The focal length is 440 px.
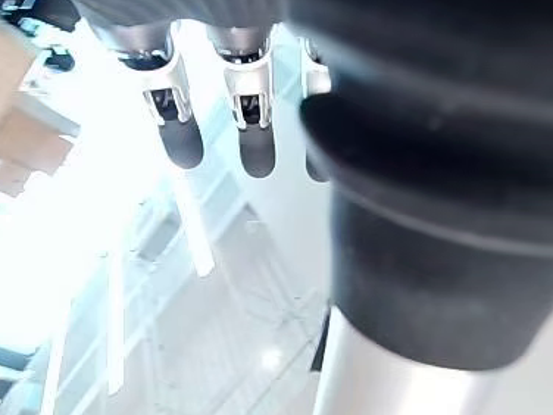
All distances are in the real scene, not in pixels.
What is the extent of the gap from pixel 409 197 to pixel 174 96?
12.2 centimetres

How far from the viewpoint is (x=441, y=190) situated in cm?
5.3

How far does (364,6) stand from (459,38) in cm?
1.2

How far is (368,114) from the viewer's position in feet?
0.201

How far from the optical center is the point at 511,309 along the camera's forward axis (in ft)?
0.188

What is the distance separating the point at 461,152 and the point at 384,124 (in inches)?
0.42

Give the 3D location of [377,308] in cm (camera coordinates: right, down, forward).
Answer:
(1.5, 1.5, 6.5)

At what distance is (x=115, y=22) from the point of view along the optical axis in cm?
11.1

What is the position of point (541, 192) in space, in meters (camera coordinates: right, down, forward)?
(0.031, -0.002, 0.050)

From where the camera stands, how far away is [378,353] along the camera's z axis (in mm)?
68

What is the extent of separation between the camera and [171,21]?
0.374ft

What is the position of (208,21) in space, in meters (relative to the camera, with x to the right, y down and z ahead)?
(-0.015, -0.041, 0.107)

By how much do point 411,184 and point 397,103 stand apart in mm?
11

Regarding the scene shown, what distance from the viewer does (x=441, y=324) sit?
0.060 metres

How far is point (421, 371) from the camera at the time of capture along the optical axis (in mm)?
66

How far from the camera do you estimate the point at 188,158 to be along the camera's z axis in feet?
0.667

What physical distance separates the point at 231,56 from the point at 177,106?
0.125 feet
